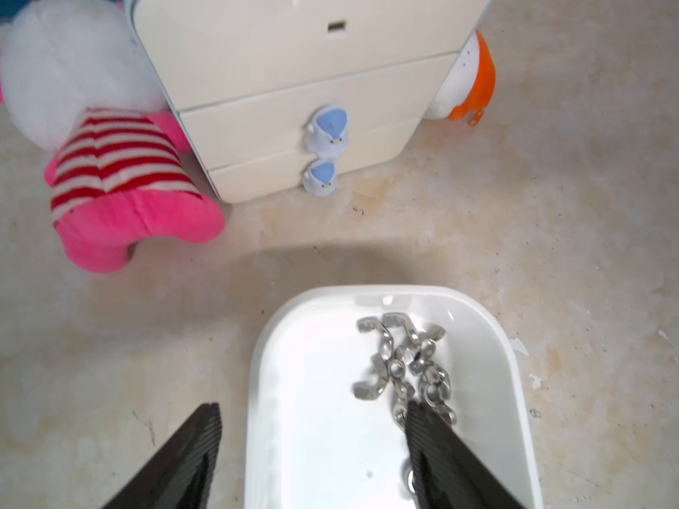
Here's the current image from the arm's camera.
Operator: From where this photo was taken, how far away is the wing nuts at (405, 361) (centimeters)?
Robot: approx. 23.6cm
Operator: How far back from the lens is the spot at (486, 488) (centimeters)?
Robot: approx. 6.4cm
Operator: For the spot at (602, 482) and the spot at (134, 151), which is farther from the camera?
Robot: the spot at (602, 482)
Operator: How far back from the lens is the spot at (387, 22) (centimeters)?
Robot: approx. 14.5cm
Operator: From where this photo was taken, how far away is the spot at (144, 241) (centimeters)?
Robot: approx. 22.8cm
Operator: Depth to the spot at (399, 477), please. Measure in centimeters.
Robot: approx. 21.3cm
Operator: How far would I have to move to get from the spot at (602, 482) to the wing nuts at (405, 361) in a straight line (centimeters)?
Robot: approx. 17.5cm
